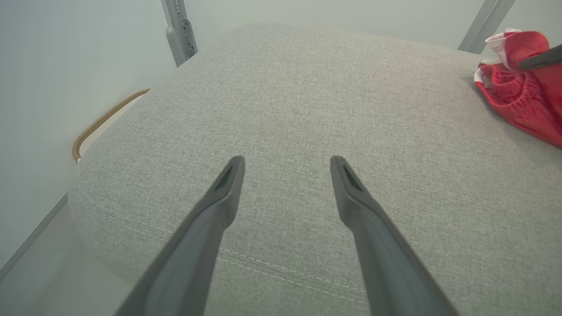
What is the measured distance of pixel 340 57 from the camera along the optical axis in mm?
328

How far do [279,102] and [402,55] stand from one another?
236 mm

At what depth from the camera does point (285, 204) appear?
0.179 meters

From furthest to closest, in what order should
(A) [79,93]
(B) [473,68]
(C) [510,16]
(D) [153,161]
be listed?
(C) [510,16] > (A) [79,93] > (B) [473,68] > (D) [153,161]

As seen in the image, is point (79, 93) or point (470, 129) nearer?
point (470, 129)

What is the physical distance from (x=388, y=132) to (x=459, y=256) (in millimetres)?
122

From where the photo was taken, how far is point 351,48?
35.1 cm

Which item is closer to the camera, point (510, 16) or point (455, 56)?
point (455, 56)

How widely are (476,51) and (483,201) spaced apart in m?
0.728

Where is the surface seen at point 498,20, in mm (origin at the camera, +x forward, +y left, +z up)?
(570, -621, 373)

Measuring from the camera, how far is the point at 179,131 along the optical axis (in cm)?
22.4

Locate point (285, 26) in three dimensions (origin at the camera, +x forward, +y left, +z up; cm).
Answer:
(43.6, -0.8, 25.6)

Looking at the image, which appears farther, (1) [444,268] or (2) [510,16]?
(2) [510,16]

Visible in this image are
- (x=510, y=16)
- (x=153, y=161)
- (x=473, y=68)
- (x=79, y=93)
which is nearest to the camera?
(x=153, y=161)

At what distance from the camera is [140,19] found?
591 mm

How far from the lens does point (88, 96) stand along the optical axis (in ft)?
1.566

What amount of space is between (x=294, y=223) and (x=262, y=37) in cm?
35.0

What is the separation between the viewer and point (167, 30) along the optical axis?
2.342 feet

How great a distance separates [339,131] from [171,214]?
17.5 cm

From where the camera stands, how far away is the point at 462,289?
14.8cm

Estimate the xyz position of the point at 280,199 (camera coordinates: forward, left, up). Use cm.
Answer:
(18.1, 0.1, -4.2)

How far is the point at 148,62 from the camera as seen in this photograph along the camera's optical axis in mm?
651

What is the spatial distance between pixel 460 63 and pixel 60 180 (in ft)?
2.609
